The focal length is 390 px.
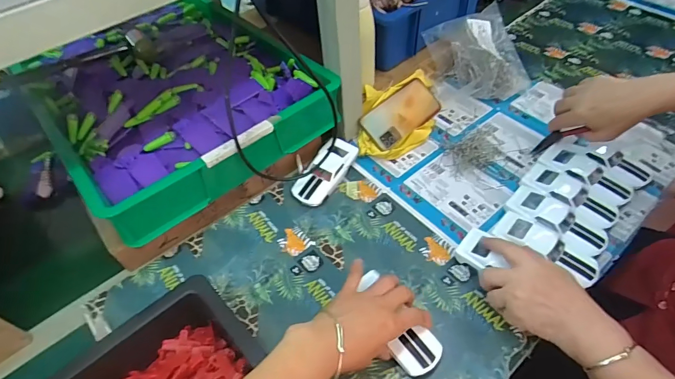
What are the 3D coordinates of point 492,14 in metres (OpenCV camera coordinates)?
(0.300, -0.340, 0.761)

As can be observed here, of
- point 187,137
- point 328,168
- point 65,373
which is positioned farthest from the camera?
point 328,168

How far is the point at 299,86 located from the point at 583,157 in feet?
1.459

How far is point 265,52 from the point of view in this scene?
2.184 ft

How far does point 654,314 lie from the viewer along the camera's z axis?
53.8cm

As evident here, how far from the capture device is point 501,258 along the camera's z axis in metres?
0.489

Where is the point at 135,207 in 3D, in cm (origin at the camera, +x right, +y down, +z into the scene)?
(-24.0, 2.2, 46.8)

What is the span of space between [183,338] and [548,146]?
0.590 meters

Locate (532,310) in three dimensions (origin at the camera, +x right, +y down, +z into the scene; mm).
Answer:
(212, 132, 428)

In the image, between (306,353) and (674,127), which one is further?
(674,127)

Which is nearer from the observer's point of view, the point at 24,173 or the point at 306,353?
the point at 306,353

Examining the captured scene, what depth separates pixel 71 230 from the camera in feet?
2.224

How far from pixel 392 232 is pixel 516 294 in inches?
7.36

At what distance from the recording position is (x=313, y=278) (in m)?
0.537

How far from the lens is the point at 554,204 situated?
0.553m

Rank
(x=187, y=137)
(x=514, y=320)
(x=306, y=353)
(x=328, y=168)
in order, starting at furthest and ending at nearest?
(x=328, y=168) → (x=187, y=137) → (x=514, y=320) → (x=306, y=353)

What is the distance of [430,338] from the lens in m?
0.455

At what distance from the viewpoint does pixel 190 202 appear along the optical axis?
52.0 centimetres

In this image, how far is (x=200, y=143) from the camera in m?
0.541

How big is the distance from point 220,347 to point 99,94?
18.23 inches

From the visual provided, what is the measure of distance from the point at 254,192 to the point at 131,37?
13.98 inches

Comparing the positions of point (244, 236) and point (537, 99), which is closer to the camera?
point (244, 236)

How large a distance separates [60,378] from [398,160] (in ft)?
1.710
